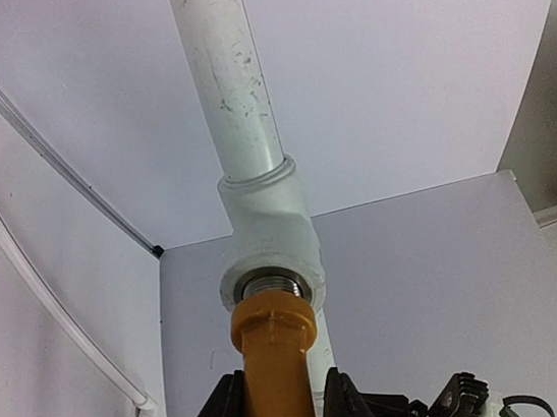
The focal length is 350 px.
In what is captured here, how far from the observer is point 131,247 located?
0.723 metres

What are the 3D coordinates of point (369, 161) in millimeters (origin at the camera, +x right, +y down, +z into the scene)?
(191, -100, 709)

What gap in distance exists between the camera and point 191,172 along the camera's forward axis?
2.152ft

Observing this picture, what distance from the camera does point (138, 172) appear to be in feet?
2.060

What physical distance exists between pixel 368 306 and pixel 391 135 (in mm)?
363

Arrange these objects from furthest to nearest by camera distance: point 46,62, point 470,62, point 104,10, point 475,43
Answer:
point 470,62
point 475,43
point 46,62
point 104,10

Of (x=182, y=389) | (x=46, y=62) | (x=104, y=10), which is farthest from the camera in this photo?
(x=182, y=389)

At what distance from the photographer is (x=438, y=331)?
64.8 centimetres

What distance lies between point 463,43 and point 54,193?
730 millimetres

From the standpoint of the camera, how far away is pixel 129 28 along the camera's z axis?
1.286 feet

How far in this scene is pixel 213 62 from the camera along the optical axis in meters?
0.110

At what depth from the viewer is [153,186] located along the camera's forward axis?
2.197 ft

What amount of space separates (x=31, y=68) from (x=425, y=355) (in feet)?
2.863

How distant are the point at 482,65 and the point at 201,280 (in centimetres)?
77.2

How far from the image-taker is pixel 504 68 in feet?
1.737

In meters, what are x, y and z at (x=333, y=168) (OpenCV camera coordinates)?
(0.115, -0.084, 0.716)

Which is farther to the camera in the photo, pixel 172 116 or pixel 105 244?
pixel 105 244

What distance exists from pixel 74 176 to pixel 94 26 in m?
0.293

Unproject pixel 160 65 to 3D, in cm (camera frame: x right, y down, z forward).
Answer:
(-17.1, -20.6, 45.3)

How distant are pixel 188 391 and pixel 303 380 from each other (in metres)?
0.727

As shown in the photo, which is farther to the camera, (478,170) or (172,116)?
(478,170)

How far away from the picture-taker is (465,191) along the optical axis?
79.7 centimetres
